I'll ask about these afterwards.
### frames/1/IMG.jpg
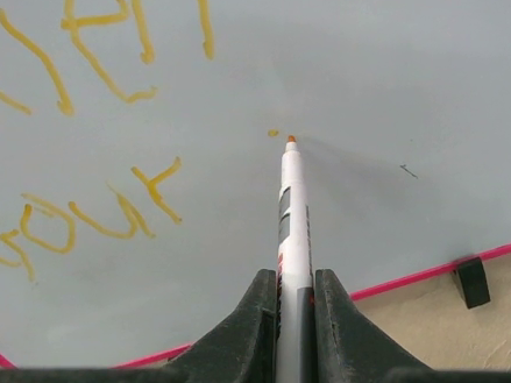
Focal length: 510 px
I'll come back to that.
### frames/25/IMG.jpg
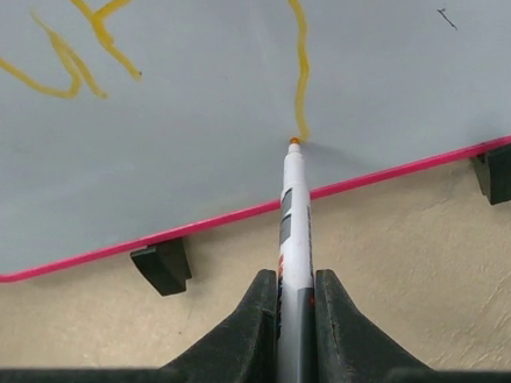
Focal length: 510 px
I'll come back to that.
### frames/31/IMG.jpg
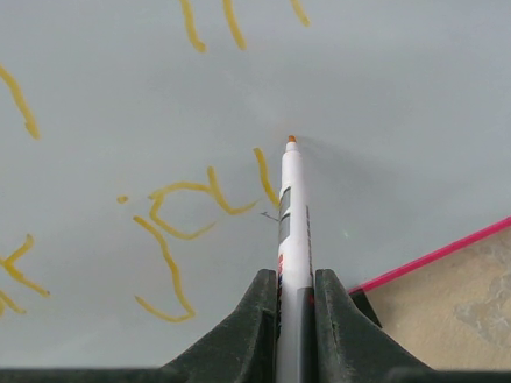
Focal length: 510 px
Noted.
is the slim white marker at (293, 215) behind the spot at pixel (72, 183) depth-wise Nope
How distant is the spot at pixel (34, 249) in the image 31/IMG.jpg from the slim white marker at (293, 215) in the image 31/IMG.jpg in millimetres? 120 mm
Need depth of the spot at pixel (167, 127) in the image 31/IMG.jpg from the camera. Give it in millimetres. 199 mm
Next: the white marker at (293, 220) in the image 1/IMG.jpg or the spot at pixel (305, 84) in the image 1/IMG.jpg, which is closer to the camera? The white marker at (293, 220) in the image 1/IMG.jpg
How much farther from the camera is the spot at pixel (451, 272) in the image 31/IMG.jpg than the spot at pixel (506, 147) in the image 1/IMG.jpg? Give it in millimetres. 59 mm
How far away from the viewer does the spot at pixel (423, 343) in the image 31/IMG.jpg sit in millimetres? 267 mm
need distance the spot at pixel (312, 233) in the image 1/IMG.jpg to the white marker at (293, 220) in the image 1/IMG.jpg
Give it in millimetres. 83 mm
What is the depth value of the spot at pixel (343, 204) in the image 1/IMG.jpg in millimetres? 230 mm
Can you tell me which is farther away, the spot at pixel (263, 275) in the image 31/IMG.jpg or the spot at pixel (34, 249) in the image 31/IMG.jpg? The spot at pixel (34, 249) in the image 31/IMG.jpg
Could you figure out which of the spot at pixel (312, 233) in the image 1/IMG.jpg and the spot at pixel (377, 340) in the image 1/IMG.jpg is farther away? The spot at pixel (312, 233) in the image 1/IMG.jpg
